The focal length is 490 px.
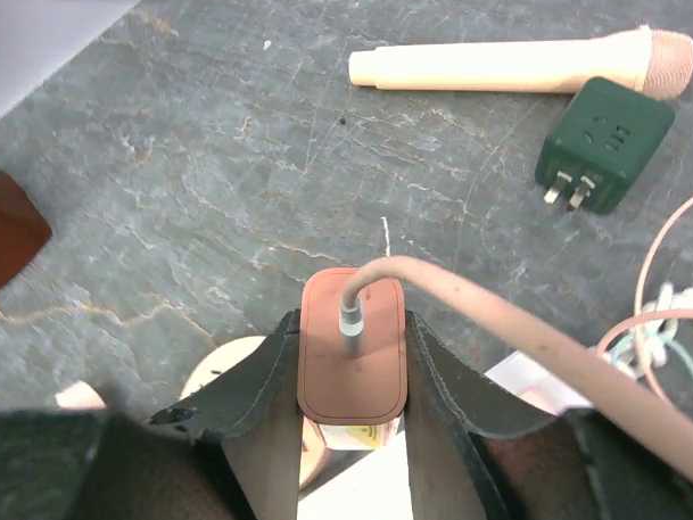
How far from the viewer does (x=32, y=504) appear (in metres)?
0.031

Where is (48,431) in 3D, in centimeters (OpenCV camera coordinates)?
(-2.1, 1.2, 3.4)

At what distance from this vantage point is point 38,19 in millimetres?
491

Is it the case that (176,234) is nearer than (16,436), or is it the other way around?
(16,436)

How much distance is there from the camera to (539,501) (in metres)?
0.040

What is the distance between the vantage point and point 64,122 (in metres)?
0.456

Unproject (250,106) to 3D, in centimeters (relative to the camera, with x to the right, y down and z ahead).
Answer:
(-8.0, -12.9, 41.7)

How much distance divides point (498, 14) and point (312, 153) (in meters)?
0.190

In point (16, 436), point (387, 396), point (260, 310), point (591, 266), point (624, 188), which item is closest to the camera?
point (16, 436)

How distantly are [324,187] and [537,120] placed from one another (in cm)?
16.5

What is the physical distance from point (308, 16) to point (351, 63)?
3.67 inches

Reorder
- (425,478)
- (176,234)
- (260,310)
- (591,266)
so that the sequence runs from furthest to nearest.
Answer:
1. (176,234)
2. (260,310)
3. (591,266)
4. (425,478)

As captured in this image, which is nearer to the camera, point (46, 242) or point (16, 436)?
point (16, 436)

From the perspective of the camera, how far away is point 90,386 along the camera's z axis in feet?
1.196

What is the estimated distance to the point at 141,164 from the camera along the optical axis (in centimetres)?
42.1

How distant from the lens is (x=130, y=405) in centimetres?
35.4

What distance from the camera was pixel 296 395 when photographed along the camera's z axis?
0.108 metres

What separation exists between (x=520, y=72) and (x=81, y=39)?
0.419 metres

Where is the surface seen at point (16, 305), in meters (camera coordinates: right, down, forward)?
(-0.267, 0.037, 0.402)

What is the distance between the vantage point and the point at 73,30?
49.4 centimetres

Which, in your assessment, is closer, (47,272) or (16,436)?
(16,436)

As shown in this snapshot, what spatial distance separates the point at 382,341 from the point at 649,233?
274 millimetres

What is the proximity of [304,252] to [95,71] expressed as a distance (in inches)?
11.35
